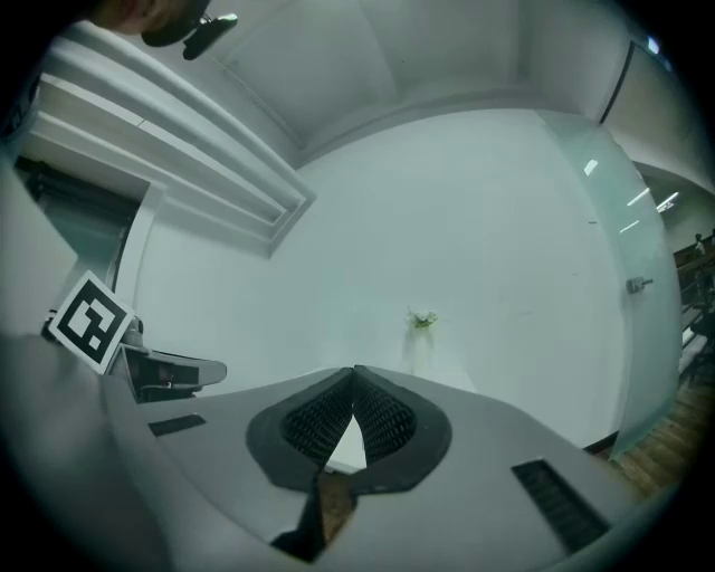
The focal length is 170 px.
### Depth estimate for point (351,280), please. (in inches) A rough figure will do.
Close to 39 inches.

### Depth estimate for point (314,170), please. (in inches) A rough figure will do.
Close to 55 inches.

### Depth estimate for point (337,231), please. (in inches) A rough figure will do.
Close to 44 inches.

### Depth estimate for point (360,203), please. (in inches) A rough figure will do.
Close to 43 inches.

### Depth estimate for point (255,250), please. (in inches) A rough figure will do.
Close to 52 inches.

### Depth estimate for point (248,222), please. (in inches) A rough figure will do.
Close to 50 inches.

